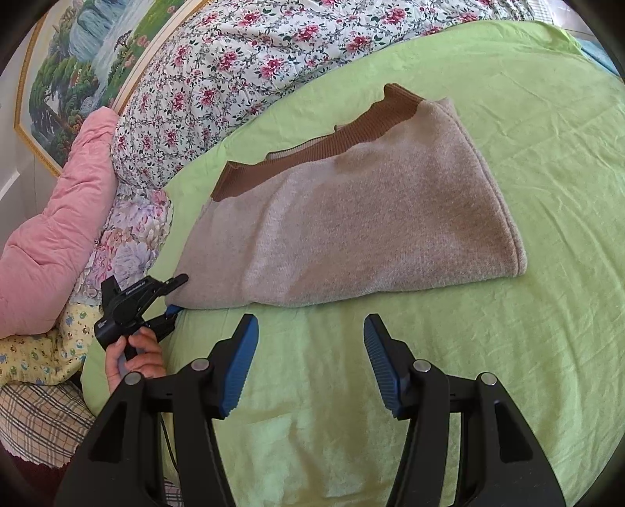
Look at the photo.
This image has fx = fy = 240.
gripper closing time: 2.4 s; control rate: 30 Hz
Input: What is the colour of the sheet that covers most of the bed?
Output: Light green
Input: What's the z-distance of the surface at <132, 295> from the camera? Measure in centimeters. Tell me briefly.
Output: About 26.0 cm from the camera.
Input: What's nearer the camera in this picture, the folded beige knit garment at pixel <351, 218> or the surface at <466, 166>? Tell me briefly.
Output: Pretty sure it's the surface at <466, 166>.
Input: Please identify which of the floral quilt at pixel <254, 66> and the surface at <384, 134> is nearest the camera. Tell me briefly.
Output: The surface at <384, 134> sits closer.
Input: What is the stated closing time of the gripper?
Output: The stated closing time of the gripper is 2.4 s.
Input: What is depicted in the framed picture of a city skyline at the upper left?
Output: The framed picture does not show a city skyline; it depicts a waterfall amid greenery.
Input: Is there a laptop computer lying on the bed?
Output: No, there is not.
